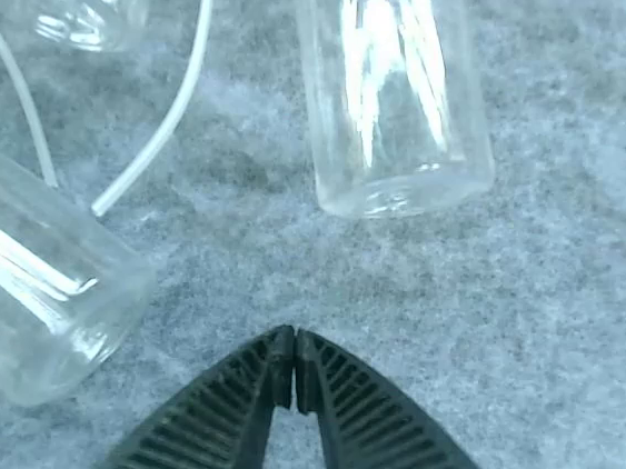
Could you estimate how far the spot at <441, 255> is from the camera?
Approx. 136 millimeters
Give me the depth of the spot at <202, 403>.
Approx. 97 millimeters
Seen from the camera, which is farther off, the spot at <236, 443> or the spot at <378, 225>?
The spot at <378, 225>
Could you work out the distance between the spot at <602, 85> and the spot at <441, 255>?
Approx. 68 millimeters
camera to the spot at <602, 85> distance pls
Approx. 142 millimeters
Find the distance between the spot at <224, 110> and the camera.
Approx. 147 millimeters
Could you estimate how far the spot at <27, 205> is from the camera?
Approx. 145 millimeters
